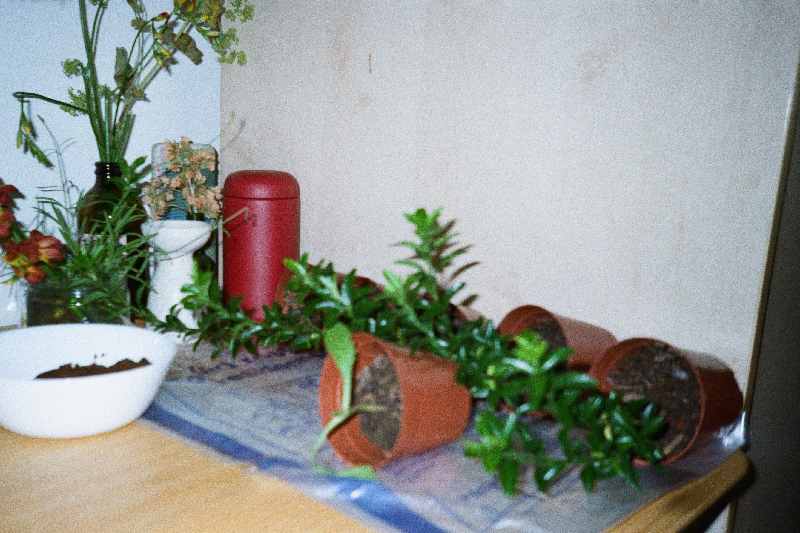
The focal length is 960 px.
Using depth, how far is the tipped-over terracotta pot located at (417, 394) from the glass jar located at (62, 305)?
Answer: 0.396 m
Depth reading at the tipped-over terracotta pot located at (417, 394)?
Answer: 0.716 m
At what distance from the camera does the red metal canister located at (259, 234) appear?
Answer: 1.039 m
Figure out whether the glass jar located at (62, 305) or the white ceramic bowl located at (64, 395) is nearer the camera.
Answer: the white ceramic bowl
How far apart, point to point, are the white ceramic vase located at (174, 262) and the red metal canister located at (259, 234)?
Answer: 0.099 m
